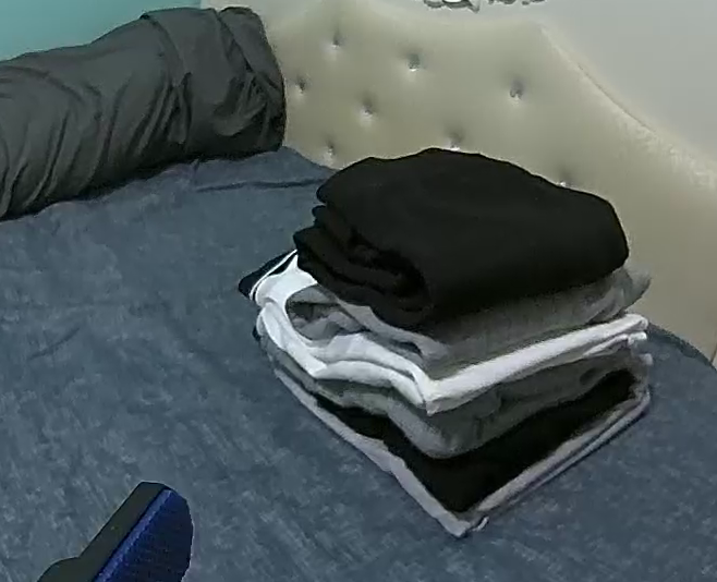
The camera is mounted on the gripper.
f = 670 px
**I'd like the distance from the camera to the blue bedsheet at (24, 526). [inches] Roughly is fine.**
Depth: 21 in.

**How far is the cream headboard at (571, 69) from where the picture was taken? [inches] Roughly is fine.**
30 in.

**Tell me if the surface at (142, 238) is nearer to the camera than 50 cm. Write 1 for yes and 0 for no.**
0

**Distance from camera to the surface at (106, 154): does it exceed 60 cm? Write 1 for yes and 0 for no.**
1

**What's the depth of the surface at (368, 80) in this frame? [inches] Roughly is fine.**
Roughly 42 in.

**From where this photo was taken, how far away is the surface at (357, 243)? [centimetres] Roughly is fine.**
I'd say 54 cm.

